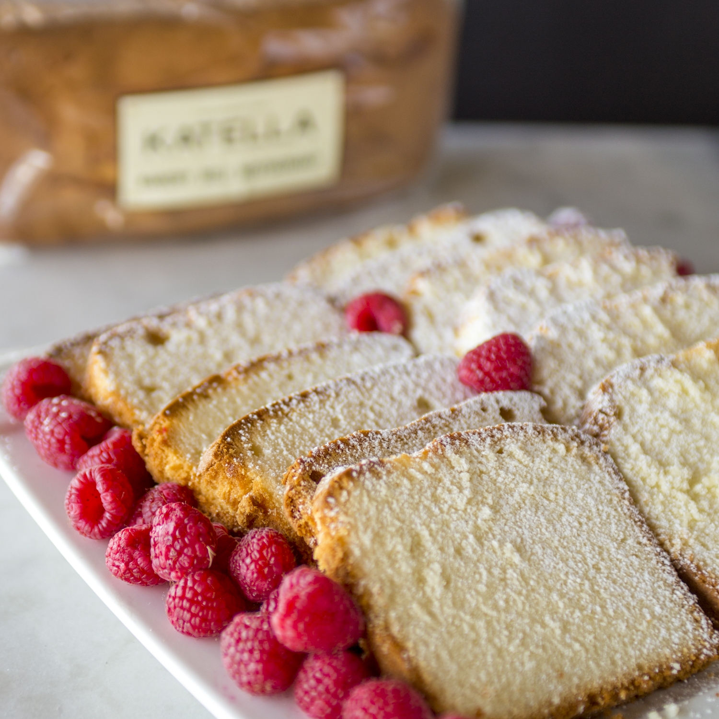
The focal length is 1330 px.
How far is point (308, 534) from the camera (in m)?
0.354
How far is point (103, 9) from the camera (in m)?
0.512
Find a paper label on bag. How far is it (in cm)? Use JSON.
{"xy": [229, 141], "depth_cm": 57.6}
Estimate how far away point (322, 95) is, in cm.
57.9
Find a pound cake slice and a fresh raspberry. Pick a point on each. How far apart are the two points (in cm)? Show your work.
Pound cake slice: at (308, 426), depth ~ 39.1 cm
Fresh raspberry: at (315, 613), depth ~ 32.3 cm
Difference across the image ~ 4.2 cm
Depth difference = 39.1 - 32.3 = 6.8 cm
Straight-line distance = sqrt(difference across the image**2 + depth difference**2) = sqrt(4.2**2 + 6.8**2) = 8.0 cm
